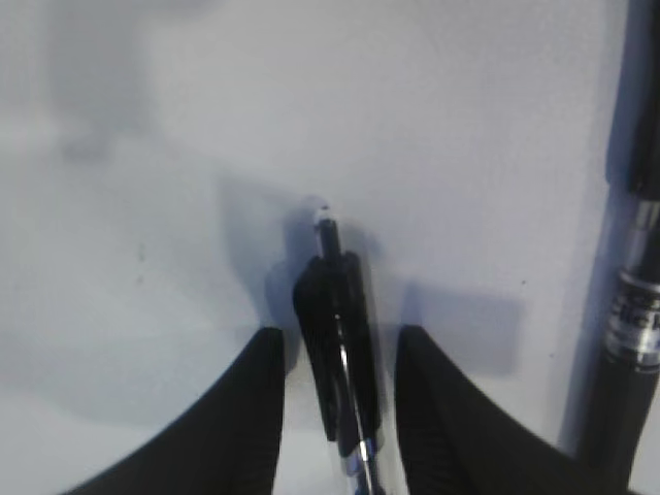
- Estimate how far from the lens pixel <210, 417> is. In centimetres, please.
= 8.1
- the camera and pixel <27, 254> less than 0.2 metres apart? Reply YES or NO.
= YES.
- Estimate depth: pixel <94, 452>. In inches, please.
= 5.5
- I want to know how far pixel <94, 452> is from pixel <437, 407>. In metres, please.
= 0.103
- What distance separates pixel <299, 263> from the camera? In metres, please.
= 0.114
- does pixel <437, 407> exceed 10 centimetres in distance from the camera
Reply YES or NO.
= NO.
